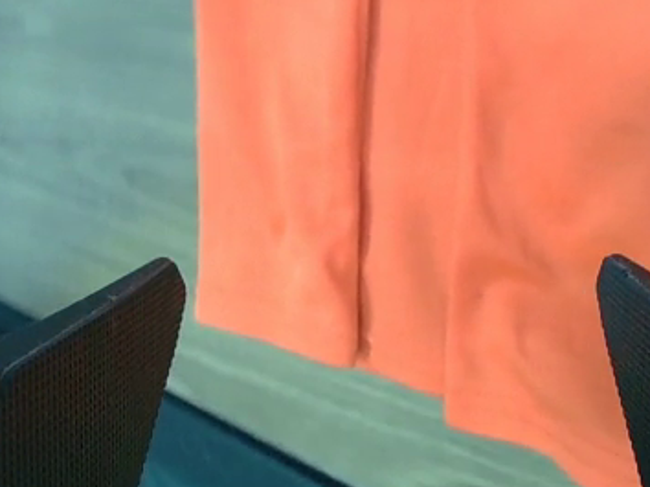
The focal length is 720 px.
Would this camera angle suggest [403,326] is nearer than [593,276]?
No

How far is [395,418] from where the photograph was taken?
0.309 metres

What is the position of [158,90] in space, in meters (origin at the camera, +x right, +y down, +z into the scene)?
(-0.081, -0.075, 0.359)

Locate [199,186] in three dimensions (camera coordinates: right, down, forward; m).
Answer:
(-0.058, -0.027, 0.344)

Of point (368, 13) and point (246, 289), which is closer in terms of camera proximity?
point (368, 13)

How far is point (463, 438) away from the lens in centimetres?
28.9

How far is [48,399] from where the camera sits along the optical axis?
0.104m

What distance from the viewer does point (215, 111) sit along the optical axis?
32.6 centimetres

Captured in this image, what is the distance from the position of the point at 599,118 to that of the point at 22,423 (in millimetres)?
190

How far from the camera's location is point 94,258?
0.421 metres

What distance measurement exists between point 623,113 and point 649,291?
12.1 centimetres

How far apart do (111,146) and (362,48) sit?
0.575 feet

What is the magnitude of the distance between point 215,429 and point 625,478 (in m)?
0.224

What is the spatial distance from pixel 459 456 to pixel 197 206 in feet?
0.554

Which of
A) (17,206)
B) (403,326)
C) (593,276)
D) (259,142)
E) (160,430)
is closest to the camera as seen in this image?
(593,276)

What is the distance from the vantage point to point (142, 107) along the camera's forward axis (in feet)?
1.213

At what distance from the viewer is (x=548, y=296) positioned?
0.244 metres

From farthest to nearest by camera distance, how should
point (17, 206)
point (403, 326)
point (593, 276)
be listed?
point (17, 206), point (403, 326), point (593, 276)

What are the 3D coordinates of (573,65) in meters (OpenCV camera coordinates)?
(0.082, -0.059, 0.227)

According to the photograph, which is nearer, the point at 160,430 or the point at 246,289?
the point at 246,289

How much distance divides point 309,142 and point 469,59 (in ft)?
0.242

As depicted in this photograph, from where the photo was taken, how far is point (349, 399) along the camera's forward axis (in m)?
0.323

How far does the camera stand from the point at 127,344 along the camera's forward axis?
12.9 cm
